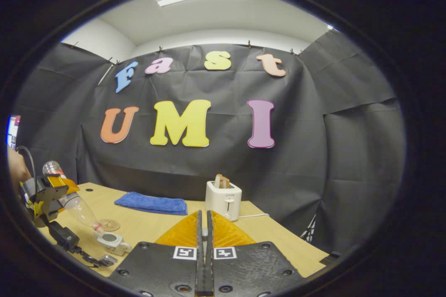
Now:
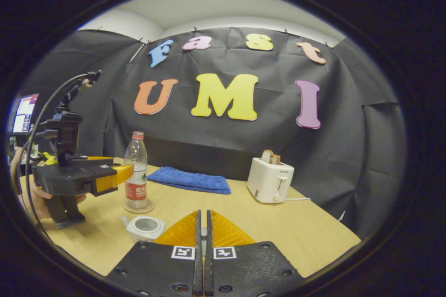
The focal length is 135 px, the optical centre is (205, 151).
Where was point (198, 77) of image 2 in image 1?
[155, 106]
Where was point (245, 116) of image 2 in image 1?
[198, 143]
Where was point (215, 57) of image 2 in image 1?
[172, 83]
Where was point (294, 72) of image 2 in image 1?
[250, 90]
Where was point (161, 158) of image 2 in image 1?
[126, 185]
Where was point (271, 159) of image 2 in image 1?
[220, 183]
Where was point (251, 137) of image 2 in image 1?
[204, 162]
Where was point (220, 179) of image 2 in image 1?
[179, 202]
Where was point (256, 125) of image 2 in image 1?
[209, 151]
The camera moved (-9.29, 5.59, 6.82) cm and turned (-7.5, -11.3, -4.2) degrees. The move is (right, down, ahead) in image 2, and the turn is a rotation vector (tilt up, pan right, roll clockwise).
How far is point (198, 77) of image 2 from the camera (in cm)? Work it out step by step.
In image 1: (155, 106)
Lens distortion: too large to triangulate
Depth ≈ 71.1 cm
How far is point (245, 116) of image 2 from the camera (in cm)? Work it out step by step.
In image 1: (198, 143)
Lens distortion: too large to triangulate
Depth ≈ 63.0 cm
